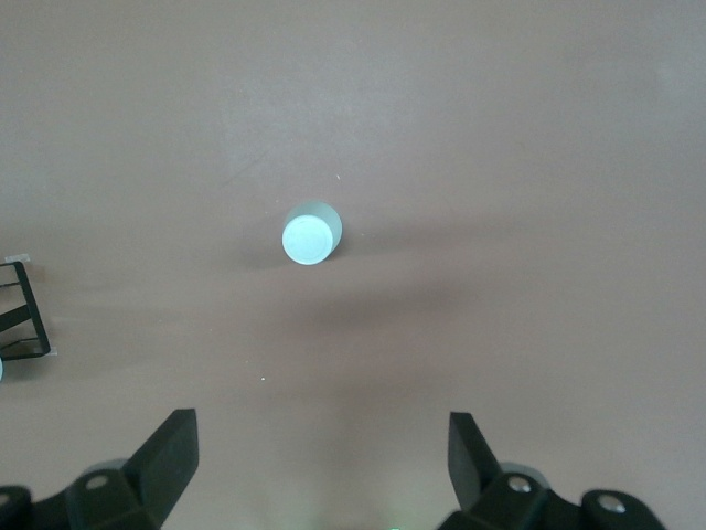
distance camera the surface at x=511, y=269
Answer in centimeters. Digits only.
58
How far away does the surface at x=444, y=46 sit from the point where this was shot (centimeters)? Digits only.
51
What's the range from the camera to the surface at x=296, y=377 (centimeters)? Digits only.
60
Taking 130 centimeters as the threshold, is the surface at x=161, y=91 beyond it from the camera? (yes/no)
No.
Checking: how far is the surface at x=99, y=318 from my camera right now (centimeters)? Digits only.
58
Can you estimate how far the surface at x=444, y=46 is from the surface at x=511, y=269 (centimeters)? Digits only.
29
